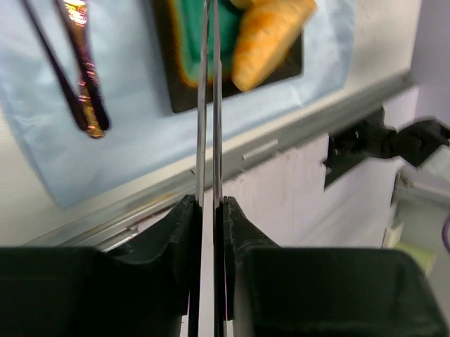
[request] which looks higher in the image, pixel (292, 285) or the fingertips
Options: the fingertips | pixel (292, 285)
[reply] the fingertips
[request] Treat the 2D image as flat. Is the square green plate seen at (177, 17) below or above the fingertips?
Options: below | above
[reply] above
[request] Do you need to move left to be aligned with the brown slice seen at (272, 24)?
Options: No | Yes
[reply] No
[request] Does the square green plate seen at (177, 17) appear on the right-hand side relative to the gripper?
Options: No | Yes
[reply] No
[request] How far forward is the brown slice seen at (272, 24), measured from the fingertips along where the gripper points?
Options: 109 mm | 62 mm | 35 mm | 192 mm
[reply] 192 mm
